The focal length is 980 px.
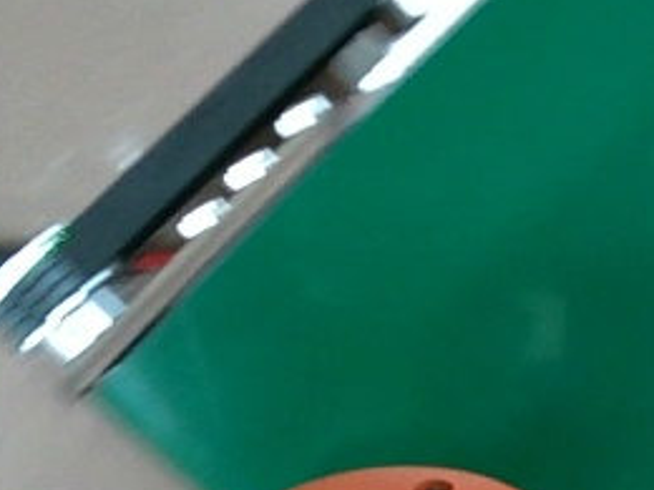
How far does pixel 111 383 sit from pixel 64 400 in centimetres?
7.9

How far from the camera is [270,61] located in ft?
0.69

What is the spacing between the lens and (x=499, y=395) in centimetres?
19.6

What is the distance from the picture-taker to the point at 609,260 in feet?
0.62

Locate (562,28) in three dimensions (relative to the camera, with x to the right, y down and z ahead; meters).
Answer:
(0.044, -0.040, 0.184)

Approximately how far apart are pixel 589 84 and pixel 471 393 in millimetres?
65

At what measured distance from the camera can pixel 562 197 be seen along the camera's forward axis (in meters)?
0.19

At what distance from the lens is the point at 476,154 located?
0.19 meters

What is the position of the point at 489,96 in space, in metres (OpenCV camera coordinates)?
(0.031, -0.028, 0.187)

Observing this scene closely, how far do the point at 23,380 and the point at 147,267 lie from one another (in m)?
0.09

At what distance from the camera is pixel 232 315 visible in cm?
19.9

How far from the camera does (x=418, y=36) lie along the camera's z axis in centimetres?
18.8

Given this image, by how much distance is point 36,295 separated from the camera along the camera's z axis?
204 mm

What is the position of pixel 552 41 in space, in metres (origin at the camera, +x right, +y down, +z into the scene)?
(0.043, -0.038, 0.185)

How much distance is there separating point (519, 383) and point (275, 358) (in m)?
0.05

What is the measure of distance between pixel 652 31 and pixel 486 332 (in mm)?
66

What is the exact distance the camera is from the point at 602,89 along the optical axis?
18.5 centimetres

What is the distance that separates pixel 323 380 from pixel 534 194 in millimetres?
57
